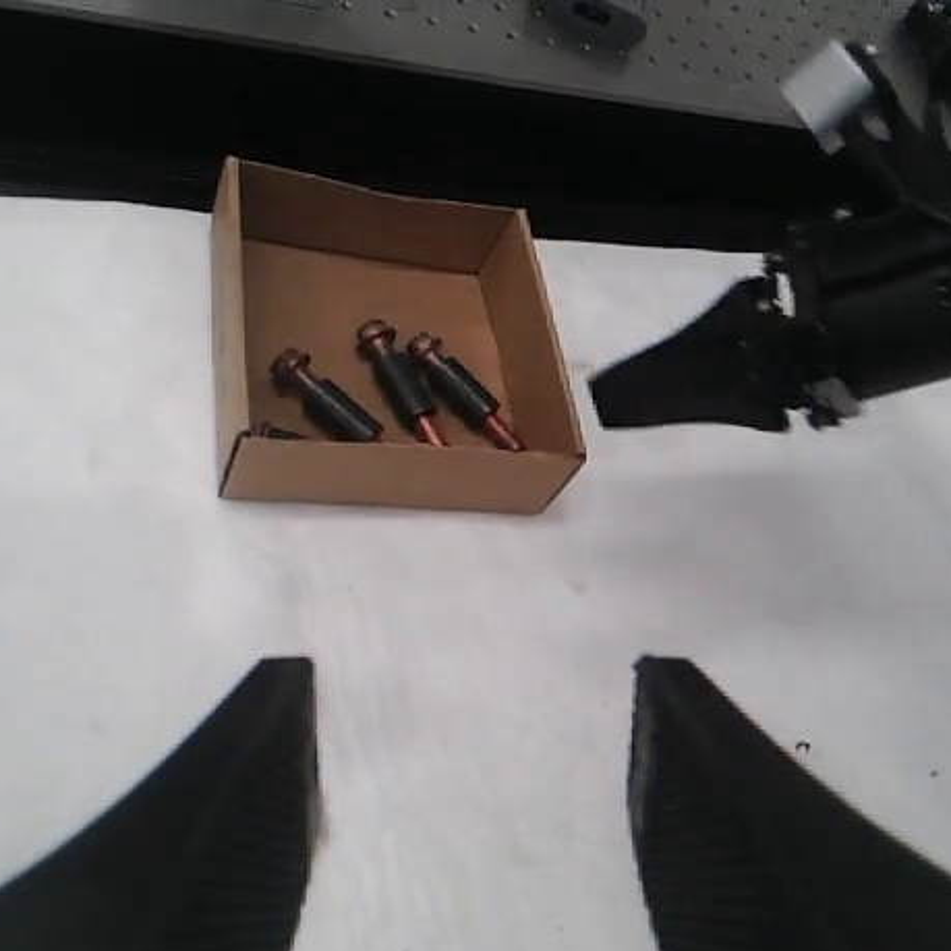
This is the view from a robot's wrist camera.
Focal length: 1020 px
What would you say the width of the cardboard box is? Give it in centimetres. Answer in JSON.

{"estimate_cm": 16}

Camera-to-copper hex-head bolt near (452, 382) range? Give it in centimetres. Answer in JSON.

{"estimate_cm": 49}

